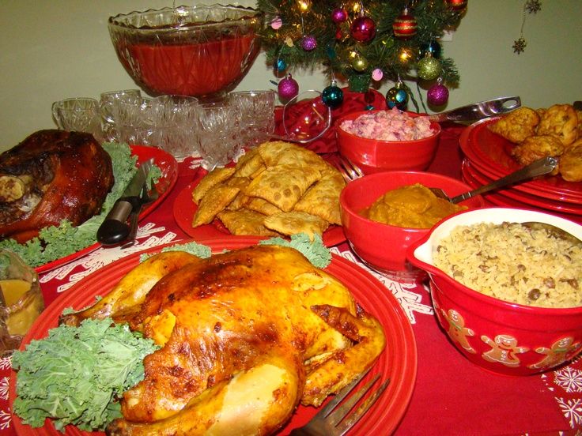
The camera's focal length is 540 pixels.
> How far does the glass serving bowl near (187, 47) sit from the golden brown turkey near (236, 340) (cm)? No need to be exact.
72 cm.
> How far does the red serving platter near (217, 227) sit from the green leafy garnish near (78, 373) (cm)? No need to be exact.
32 cm.
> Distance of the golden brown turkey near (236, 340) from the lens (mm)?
503 mm.
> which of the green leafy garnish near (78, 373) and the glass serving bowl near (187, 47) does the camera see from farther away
The glass serving bowl.
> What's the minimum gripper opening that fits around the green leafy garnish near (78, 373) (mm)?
135 mm.
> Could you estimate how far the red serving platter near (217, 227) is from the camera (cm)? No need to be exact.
76 cm.
